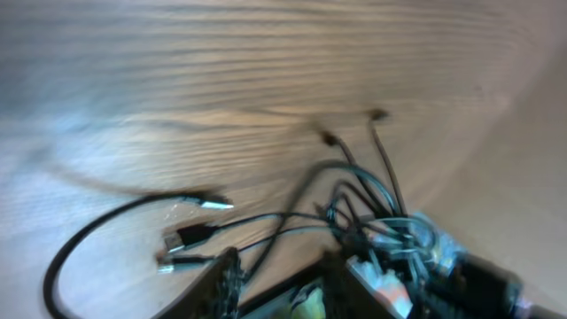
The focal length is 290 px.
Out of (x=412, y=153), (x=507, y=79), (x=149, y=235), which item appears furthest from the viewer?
(x=507, y=79)

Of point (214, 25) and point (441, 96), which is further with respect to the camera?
point (441, 96)

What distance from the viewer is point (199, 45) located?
5.91 inches

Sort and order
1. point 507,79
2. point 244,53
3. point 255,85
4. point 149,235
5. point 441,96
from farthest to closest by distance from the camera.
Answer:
point 507,79 > point 441,96 > point 149,235 > point 255,85 > point 244,53

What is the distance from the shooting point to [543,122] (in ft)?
2.384

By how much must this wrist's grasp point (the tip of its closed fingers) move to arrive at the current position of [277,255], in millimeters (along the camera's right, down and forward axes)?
(-9, 102, 312)

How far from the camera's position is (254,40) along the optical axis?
0.167 metres

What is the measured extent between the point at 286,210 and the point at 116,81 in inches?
9.48

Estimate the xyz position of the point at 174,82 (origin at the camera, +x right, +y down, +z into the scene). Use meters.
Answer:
(-0.060, -0.042, 0.155)

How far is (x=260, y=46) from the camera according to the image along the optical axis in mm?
172

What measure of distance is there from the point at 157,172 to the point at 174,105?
5.1 centimetres

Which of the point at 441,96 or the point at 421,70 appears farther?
the point at 441,96

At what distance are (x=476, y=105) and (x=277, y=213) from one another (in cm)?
43.9

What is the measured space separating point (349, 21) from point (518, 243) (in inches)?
36.25

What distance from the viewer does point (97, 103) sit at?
0.455 ft

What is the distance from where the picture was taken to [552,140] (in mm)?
719

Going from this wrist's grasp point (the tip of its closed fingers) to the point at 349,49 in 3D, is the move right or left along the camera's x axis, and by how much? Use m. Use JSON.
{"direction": "right", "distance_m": 0.051}

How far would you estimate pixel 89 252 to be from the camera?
0.200 meters

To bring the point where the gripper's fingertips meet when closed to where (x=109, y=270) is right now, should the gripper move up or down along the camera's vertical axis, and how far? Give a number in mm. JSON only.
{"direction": "down", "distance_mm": 53}

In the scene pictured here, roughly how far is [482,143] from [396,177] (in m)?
0.476

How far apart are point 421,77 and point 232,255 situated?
31.4 cm

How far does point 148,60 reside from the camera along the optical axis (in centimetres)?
13.9

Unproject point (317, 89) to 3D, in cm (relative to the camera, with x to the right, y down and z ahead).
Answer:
(2.6, -5.6, 23.0)

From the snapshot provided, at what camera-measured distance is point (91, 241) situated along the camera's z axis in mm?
193

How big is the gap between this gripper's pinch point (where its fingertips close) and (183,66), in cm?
11.4

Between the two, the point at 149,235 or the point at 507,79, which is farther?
the point at 507,79

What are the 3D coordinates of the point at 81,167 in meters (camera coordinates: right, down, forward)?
(-0.110, 0.004, 0.155)
